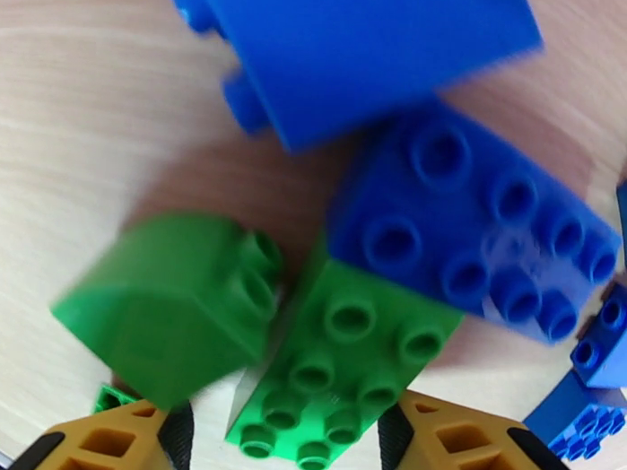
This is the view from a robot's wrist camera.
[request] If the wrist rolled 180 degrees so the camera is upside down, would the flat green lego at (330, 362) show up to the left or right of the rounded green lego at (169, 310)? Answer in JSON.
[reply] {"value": "left"}
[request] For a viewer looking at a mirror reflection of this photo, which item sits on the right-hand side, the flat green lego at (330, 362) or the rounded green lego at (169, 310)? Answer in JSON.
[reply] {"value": "the rounded green lego"}
